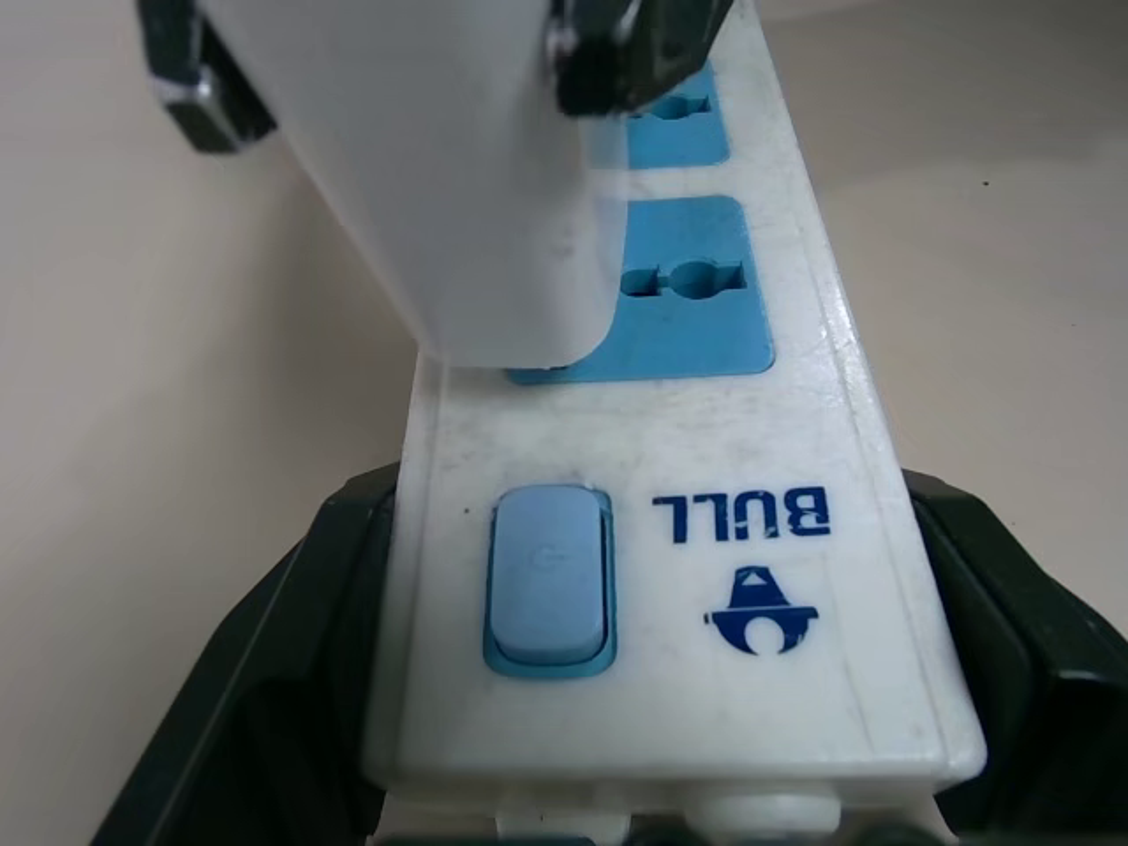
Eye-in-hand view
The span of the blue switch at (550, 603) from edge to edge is 12 mm.
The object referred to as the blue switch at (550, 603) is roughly 19 mm long.
